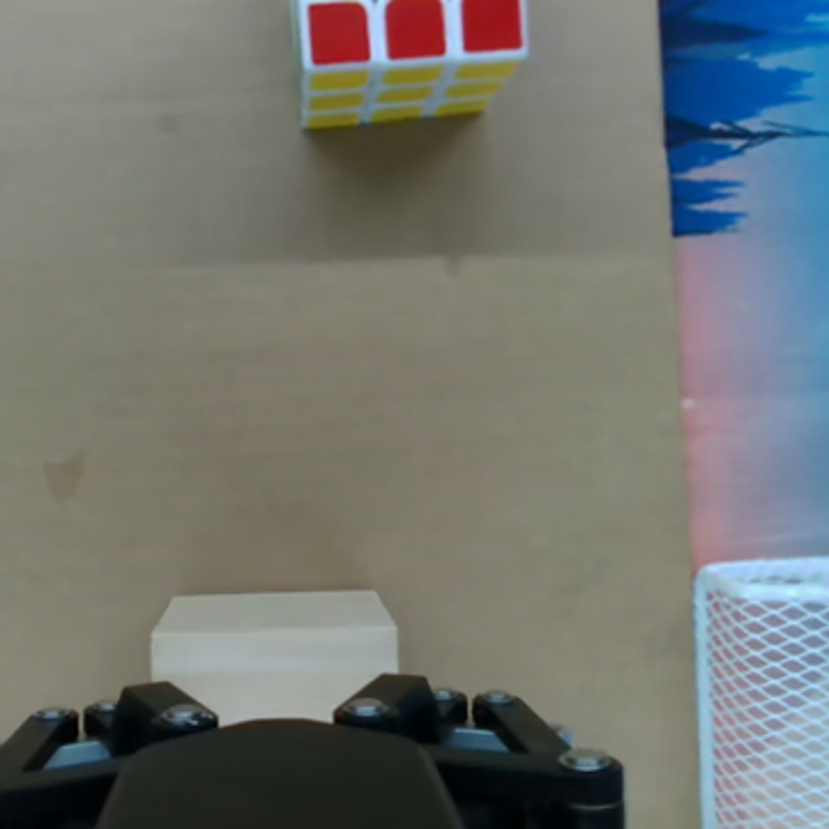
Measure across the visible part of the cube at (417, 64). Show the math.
True span ≈ 5.4 cm
Edges: (300, 64), (516, 64)
Apparent span = 516 - 300 = 216 px
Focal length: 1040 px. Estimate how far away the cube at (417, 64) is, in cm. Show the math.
Distance from the camera = focal length * true span / apparent span = 1040 * 5.4 / 216 = 26.0 cm
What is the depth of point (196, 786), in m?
0.116
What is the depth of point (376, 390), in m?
0.314
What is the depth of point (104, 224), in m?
0.311
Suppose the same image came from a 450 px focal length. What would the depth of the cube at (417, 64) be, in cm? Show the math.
Distance from the camera = focal length * true span / apparent span = 450 * 5.4 / 216 = 11.2 cm
